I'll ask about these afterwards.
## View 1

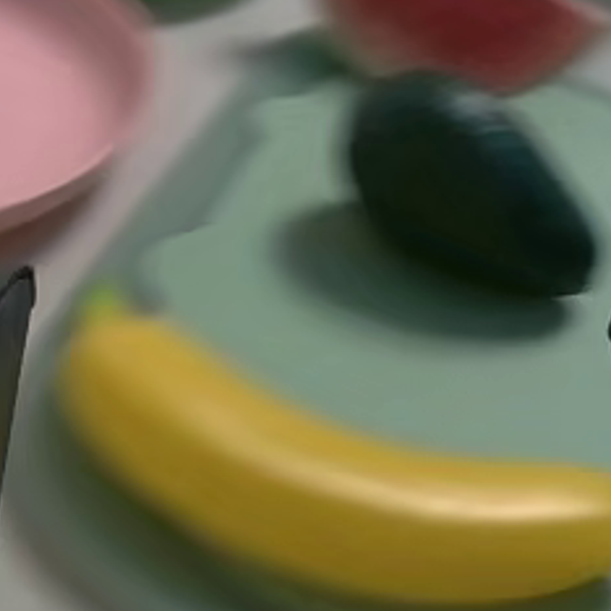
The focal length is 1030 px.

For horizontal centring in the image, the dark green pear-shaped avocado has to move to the left.
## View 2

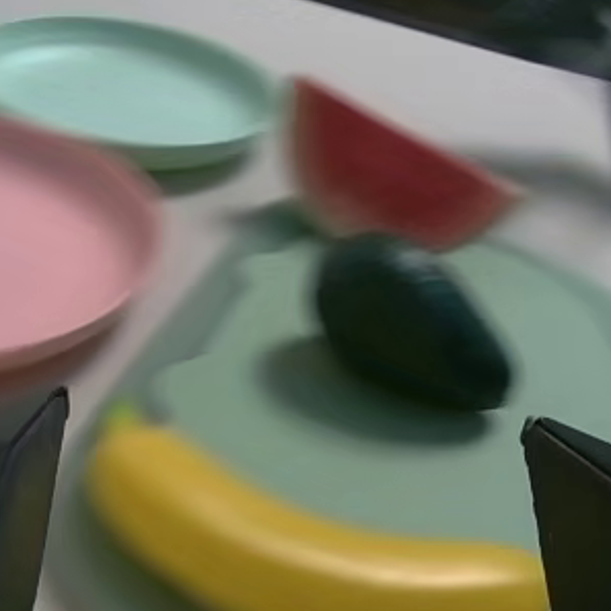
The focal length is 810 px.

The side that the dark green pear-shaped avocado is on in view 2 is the right.
